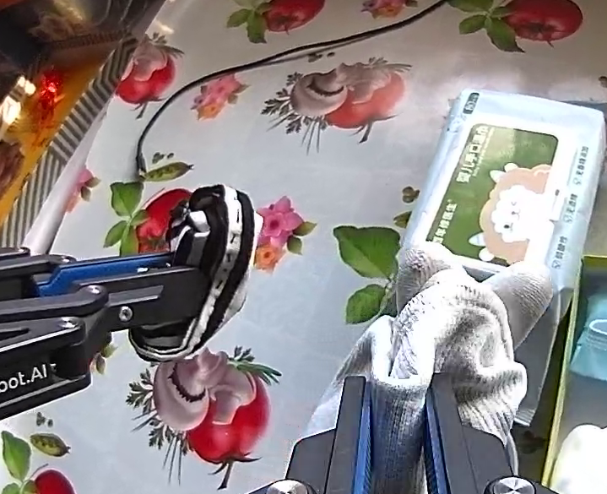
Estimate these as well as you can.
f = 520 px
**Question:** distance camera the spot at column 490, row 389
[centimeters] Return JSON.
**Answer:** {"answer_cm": 11.5}

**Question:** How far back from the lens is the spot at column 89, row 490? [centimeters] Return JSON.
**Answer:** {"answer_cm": 33.8}

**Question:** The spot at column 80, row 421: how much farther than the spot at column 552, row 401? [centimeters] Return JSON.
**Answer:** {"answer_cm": 14.5}

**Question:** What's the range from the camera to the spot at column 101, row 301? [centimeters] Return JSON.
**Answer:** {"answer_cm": 15.4}

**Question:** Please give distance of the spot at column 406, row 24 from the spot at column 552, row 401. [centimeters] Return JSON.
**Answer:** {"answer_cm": 33.6}

